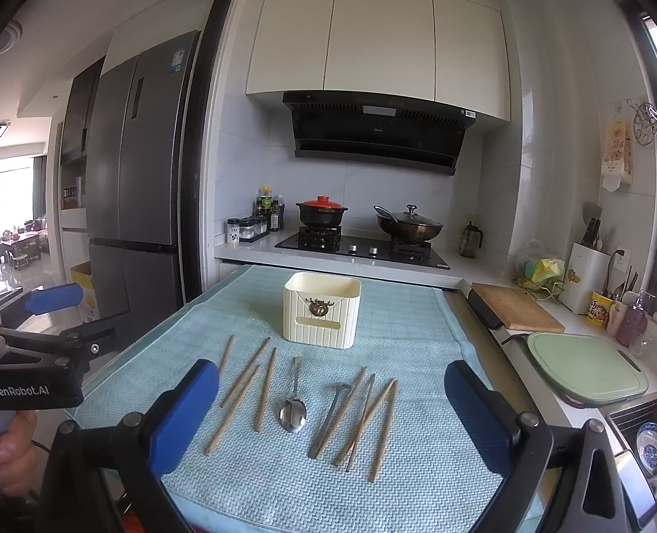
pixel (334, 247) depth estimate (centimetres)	123.9
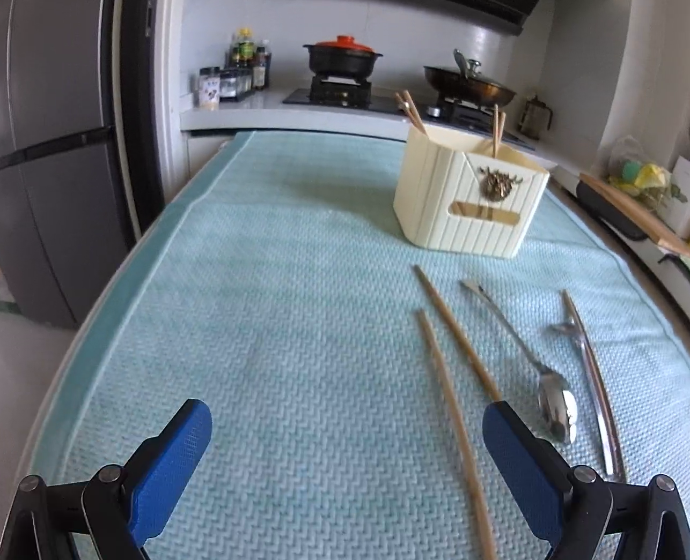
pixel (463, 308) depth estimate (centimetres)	30.6
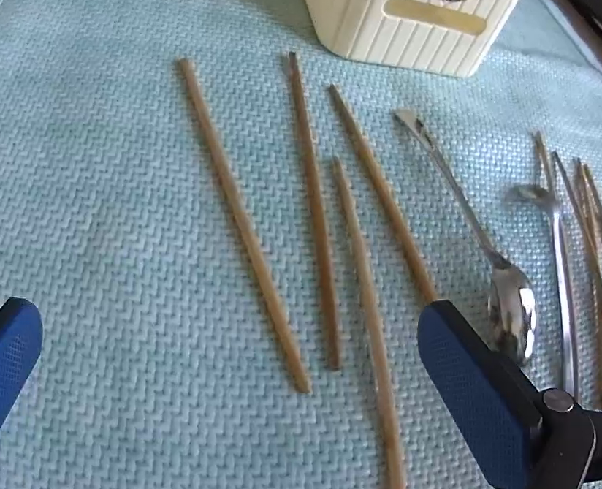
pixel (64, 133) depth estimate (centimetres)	23.9
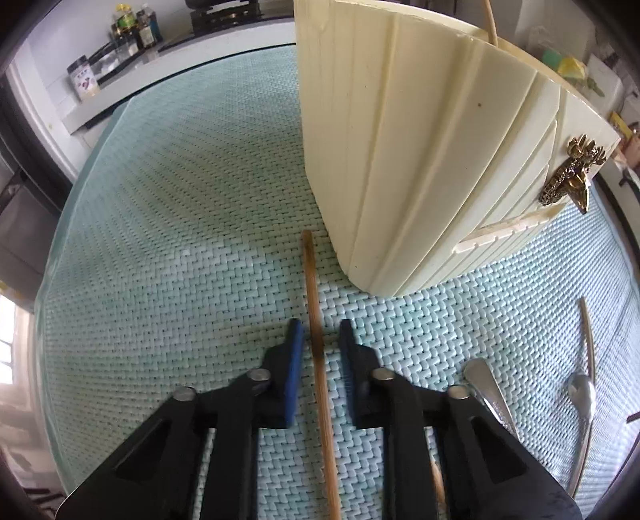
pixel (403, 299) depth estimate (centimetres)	13.0
